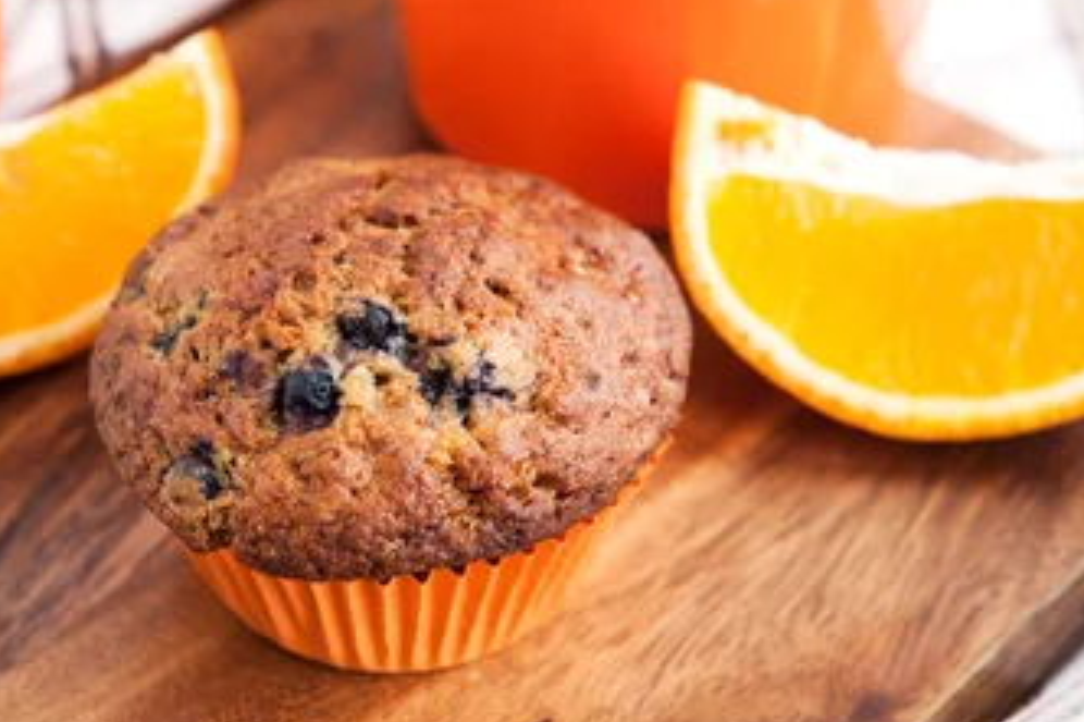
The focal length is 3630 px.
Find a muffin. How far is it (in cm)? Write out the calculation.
Location: (393, 400)
Opposite edges: (106, 439), (687, 361)
Size in pixels = sqrt((687 - 106)^2 + (439 - 361)^2) = 586 px
Actual size: about 6.9 cm
Distance from the camera = focal length * actual size / size in pixels = 3630 * 6.9 / 586 = 42.7 cm
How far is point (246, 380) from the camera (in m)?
0.43
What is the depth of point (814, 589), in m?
0.46
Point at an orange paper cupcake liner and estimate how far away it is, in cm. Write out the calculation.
Location: (409, 602)
Opposite edges: (243, 622), (573, 583)
Size in pixels = sqrt((573 - 243)^2 + (622 - 583)^2) = 332 px
Actual size: about 4.0 cm
Distance from the camera = focal length * actual size / size in pixels = 3630 * 4.0 / 332 = 43.7 cm
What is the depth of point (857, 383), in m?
0.47
